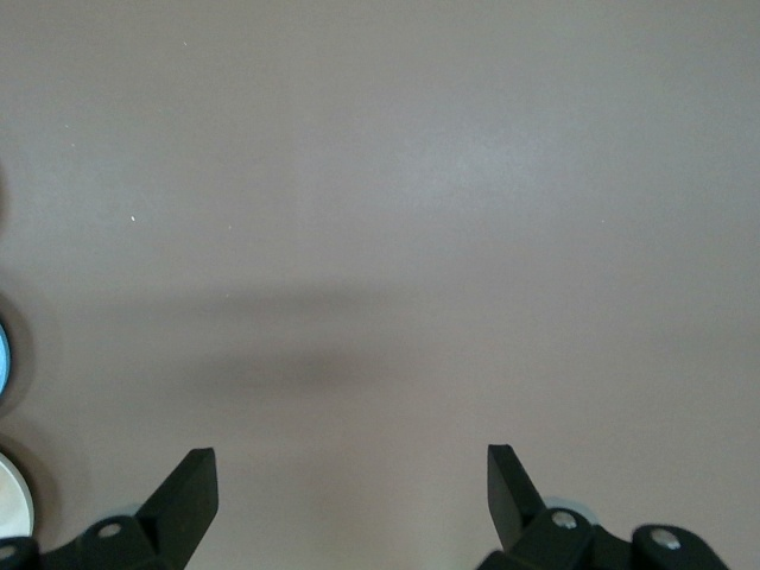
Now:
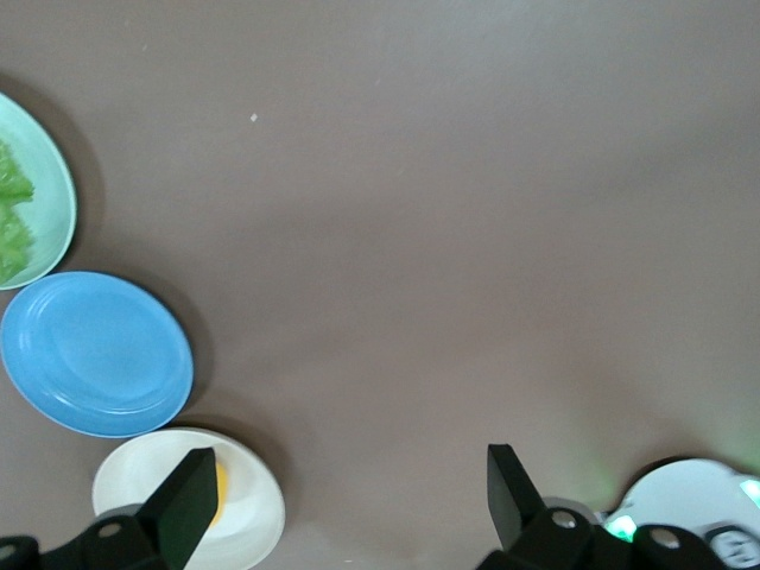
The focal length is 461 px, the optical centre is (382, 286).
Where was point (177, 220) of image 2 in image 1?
[47, 267]
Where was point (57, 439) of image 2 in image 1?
out of view
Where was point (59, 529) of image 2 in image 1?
out of view
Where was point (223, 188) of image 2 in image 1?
[92, 257]
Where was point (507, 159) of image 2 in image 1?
[308, 313]
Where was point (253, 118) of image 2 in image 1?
[133, 217]
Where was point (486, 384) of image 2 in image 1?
[248, 486]
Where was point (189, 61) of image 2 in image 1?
[101, 164]
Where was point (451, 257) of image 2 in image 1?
[248, 370]
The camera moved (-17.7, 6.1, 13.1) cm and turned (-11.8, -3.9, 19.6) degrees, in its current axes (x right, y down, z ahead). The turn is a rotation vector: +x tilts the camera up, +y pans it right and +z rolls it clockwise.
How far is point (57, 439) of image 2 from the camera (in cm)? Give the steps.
Match in image 1: out of view, so can't triangulate
Estimated depth ≈ 54.9 cm
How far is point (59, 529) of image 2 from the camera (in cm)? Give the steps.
Match in image 1: out of view, so can't triangulate
Estimated depth ≈ 59.9 cm
